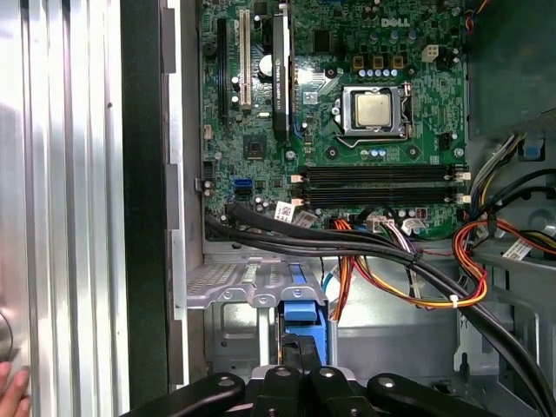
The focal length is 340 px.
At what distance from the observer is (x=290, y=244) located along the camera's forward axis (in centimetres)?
24.7

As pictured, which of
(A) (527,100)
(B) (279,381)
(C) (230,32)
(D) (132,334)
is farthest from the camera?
(C) (230,32)

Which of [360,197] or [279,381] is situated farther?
[360,197]

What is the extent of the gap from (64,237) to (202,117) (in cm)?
18.1

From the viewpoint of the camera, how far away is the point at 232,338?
331 mm

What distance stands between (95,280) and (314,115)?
0.27 m

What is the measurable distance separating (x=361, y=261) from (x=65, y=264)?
0.929ft

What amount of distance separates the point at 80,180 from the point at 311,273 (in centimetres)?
24.7

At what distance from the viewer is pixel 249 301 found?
177 mm

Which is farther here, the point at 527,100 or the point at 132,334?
the point at 527,100

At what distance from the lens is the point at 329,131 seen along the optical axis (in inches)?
12.49

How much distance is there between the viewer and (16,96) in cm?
33.2

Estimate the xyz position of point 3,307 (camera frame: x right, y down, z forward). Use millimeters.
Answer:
(-271, 93, 334)

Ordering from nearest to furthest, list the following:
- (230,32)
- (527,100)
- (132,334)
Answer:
(132,334)
(527,100)
(230,32)

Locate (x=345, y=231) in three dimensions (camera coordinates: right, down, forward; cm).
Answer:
(5.0, 1.4, 25.6)

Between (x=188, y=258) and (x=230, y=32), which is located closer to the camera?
(x=188, y=258)

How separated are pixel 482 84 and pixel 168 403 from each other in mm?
345

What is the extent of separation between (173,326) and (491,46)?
1.086 feet

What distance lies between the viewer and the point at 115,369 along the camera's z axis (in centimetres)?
33.6

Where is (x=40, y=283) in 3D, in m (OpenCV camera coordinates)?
(-0.234, 0.070, 0.335)

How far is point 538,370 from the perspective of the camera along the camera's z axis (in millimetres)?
210

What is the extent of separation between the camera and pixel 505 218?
12.91 inches

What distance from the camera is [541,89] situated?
236 millimetres
